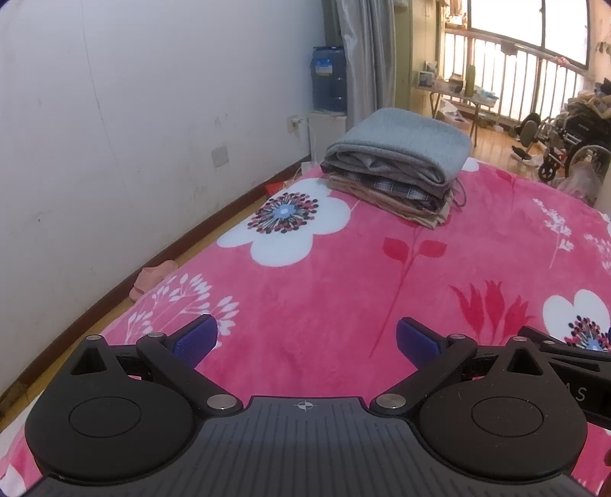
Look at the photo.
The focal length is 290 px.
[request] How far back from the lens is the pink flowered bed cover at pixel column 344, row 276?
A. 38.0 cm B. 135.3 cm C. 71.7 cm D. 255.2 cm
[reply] A
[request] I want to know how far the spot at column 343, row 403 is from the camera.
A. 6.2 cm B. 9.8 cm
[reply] A
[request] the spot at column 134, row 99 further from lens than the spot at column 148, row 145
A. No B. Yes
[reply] A
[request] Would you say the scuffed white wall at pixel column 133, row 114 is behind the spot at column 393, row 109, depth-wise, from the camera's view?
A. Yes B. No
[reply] A
